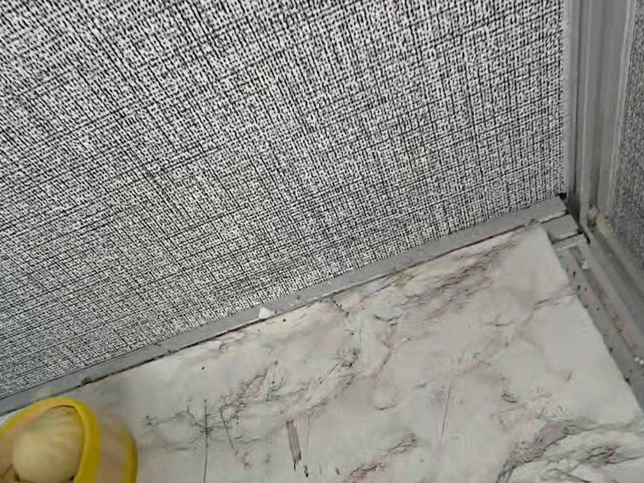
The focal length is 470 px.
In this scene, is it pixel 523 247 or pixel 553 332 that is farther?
pixel 523 247

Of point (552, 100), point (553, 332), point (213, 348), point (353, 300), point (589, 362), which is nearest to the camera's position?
point (589, 362)

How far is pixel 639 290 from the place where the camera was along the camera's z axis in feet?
1.370

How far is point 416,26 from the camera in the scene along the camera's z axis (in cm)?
39.3

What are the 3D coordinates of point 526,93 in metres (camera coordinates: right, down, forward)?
(0.188, -0.124, 0.432)

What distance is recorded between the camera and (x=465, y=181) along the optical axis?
1.604 ft

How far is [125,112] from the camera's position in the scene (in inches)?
16.73

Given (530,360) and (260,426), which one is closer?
(530,360)

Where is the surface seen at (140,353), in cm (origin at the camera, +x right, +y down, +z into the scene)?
(-22.4, 13.3, 58.8)

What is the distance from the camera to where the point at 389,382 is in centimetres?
43.2

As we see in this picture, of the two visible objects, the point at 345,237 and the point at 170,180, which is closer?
the point at 170,180

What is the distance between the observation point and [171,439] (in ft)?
1.600

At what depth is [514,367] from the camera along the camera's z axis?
15.53 inches

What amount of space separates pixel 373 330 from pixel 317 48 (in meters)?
0.249

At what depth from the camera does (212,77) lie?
0.412m

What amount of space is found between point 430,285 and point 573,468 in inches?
8.25

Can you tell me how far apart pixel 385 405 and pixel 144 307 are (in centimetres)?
31.5

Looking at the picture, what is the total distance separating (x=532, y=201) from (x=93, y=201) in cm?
45.2

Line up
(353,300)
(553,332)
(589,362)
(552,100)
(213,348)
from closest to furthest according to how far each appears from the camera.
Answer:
(589,362)
(553,332)
(552,100)
(353,300)
(213,348)

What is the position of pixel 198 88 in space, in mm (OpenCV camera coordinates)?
(-101, -116, 417)

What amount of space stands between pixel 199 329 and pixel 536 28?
457mm

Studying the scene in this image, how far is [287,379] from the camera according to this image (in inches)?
18.86

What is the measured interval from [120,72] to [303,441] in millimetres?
333
